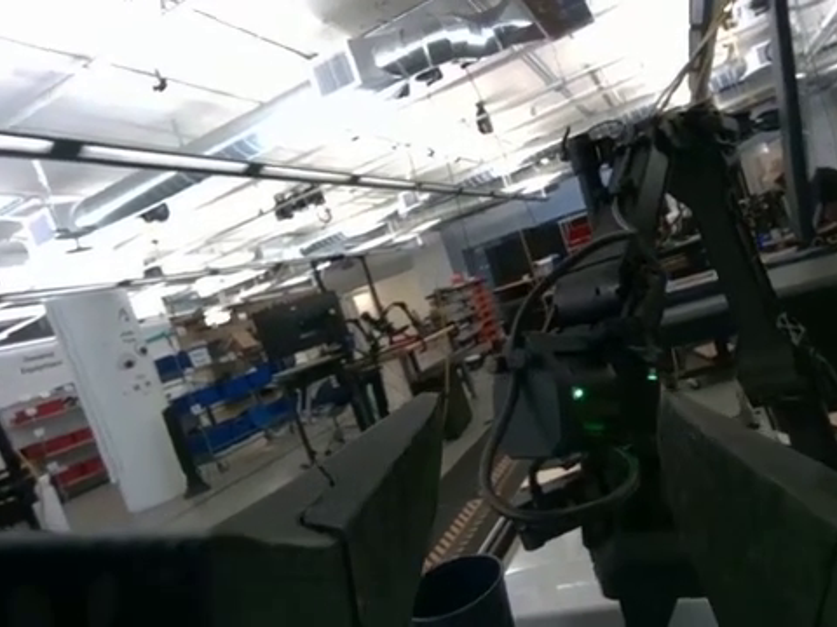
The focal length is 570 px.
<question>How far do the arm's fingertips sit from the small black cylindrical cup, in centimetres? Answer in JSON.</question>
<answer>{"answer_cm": 40.9}</answer>
